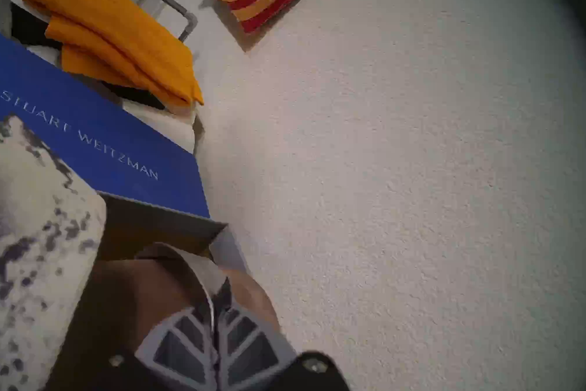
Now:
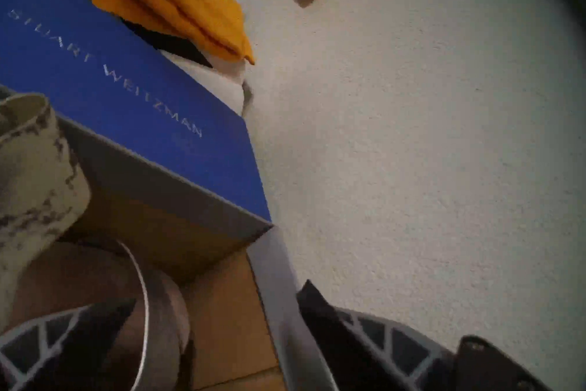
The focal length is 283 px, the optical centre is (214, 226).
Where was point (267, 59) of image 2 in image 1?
[214, 99]
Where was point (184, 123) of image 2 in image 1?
[143, 170]
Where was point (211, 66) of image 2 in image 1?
[166, 109]
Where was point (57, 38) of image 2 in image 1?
[41, 113]
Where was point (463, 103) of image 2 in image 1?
[363, 139]
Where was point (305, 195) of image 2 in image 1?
[247, 216]
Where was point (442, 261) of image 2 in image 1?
[345, 264]
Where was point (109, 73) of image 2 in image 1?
[83, 137]
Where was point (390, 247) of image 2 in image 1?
[308, 255]
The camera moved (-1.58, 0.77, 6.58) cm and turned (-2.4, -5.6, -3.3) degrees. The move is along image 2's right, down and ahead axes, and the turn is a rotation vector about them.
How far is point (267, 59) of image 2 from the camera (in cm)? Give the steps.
In image 1: (214, 99)
Lens distortion: too large to triangulate
Estimated depth ≈ 40.7 cm
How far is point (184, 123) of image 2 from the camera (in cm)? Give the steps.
In image 1: (143, 170)
Lens distortion: small
With the camera's turn undone = (143, 170) rotated by (2.4, 5.6, 3.3) degrees = (175, 156)
Shift in y = 156 − 123 = 33 px
Pixels from centre = 156 − 226 = -70 px
Depth = (focal length × move down − pixels from centre × move ahead) ÷ shift = (283 × 0.77 − (-70) × 6.58) ÷ 33 = (217.91 − (-460.6)) ÷ 33 = 678.51 ÷ 33 = 20.6 cm
